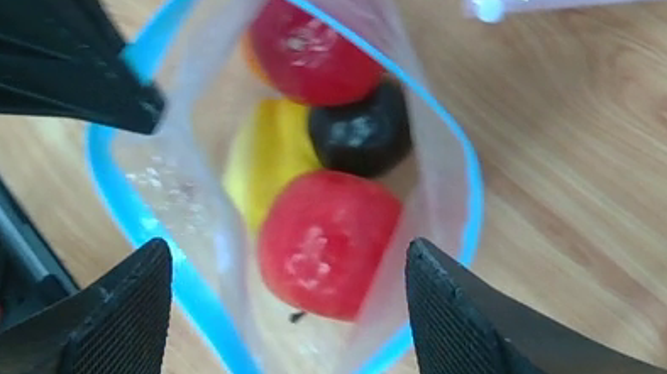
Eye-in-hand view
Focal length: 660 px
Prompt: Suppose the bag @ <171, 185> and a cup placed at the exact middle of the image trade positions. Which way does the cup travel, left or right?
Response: Left.

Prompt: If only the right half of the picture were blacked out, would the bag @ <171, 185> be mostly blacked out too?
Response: No.

